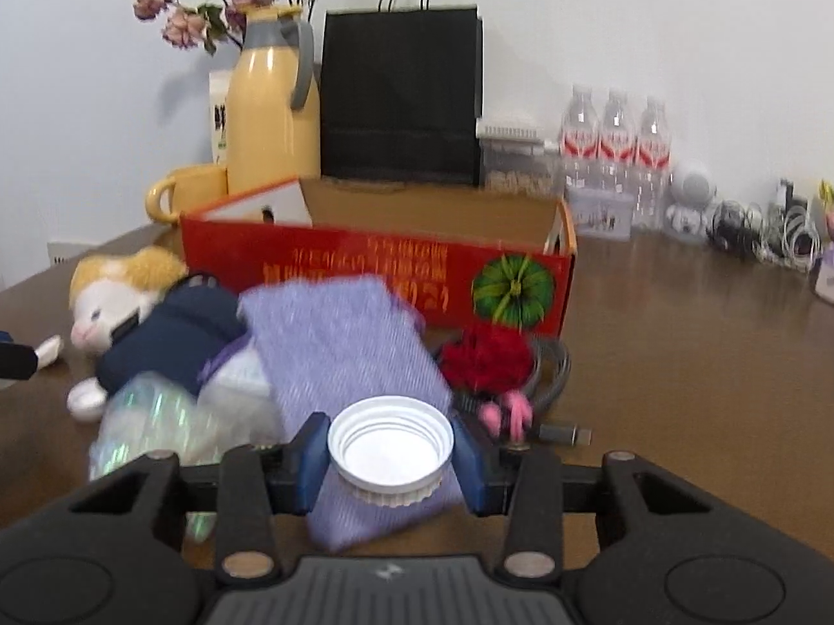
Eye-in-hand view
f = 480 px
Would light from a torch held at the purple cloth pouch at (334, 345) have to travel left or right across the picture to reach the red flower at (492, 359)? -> right
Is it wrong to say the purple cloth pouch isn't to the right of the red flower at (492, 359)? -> no
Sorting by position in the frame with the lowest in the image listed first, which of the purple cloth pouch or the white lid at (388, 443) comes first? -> the white lid
